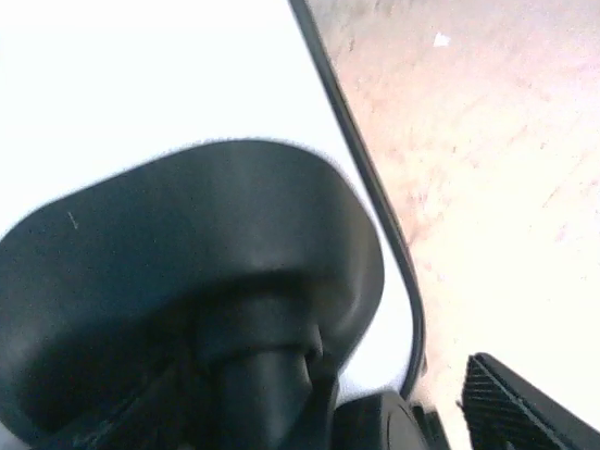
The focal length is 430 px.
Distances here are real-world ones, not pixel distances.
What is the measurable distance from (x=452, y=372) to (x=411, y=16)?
1.023 ft

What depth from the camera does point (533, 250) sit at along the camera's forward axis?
0.881 feet

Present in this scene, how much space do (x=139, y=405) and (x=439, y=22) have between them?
0.398 m

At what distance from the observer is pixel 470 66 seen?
0.344 meters

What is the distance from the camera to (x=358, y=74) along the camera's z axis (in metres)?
0.377

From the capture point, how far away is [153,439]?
8.1cm

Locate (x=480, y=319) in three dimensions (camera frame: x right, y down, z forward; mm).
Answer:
(114, 59, 261)

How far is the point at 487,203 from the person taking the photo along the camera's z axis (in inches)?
11.46

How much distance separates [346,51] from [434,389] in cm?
29.8

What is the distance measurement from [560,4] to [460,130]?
0.483 feet

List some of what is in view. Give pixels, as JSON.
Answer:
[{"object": "black wheel", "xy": [400, 447]}]

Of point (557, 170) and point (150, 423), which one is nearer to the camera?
point (150, 423)

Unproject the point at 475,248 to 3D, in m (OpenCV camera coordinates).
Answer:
(0.119, 0.016, 0.281)

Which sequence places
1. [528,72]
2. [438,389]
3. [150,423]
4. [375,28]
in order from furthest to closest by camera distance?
[375,28], [528,72], [438,389], [150,423]

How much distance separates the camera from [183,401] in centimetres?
9.5

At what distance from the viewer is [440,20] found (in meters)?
0.375

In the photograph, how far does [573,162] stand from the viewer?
0.284 metres

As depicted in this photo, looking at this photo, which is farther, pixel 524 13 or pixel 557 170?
pixel 524 13
